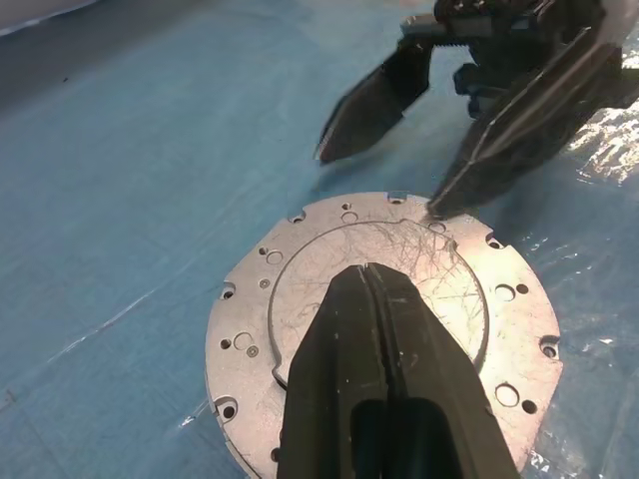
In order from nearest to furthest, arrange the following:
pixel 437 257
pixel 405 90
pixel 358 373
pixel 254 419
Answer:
pixel 358 373 → pixel 254 419 → pixel 437 257 → pixel 405 90

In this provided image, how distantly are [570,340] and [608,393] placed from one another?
0.75 inches

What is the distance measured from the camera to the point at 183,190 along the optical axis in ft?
0.71

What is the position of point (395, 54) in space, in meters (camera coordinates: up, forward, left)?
(0.085, 0.179, -0.034)

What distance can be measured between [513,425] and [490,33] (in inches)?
5.27

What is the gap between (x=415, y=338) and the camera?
0.218ft

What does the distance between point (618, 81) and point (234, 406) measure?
16.3 cm

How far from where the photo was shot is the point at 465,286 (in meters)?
0.12

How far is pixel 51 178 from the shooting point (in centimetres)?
23.6

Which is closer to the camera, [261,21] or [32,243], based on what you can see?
[32,243]

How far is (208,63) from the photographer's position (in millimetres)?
310

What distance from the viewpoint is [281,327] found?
113 millimetres

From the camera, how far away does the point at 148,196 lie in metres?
0.22

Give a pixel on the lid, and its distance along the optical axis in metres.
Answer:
(299, 270), 0.125 metres

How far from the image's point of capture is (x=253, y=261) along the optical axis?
0.13 meters

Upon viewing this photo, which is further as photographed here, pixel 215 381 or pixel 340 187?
pixel 340 187

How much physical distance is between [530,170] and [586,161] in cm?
8.6

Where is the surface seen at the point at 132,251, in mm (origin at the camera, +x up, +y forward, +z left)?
(-5, 191, 91)
